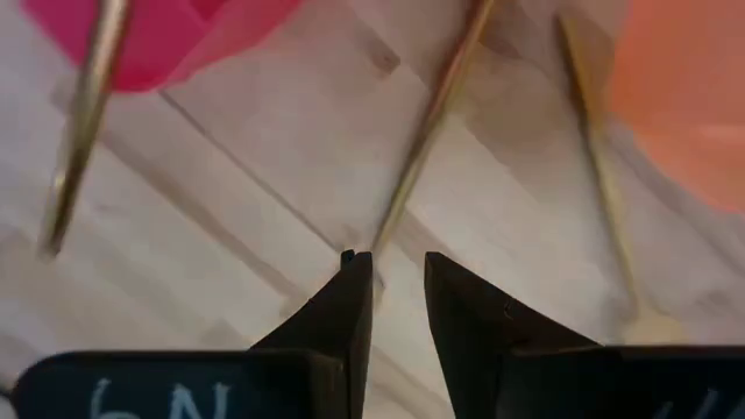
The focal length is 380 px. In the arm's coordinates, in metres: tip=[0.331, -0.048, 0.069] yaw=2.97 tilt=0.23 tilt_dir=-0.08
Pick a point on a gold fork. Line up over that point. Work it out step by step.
Gold fork: at (425, 128)
Spot straight below the gripper: (428, 191)
Offset right in the picture ~ -0.003 m
Offset up in the picture ~ 0.029 m
Picture right, in the arm's axes = (cos(yaw), sin(yaw)) = (cos(2.97), sin(2.97)) = (-0.985, 0.171)
Picture up, in the arm's axes = (-sin(yaw), cos(yaw)) = (-0.171, -0.985)
Move = offset right * picture right + offset up * picture up = -0.003 * (-0.985, 0.171) + 0.029 * (-0.171, -0.985) = (-0.002, -0.029) m
New position = tip + move = (0.331, -0.048) + (-0.002, -0.029) = (0.329, -0.077) m
Length of the move = sqrt((-0.002)**2 + (-0.029)**2) = 0.029 m
Already lined up (within 0.02 m)? 0.029 >= 0.02, so no
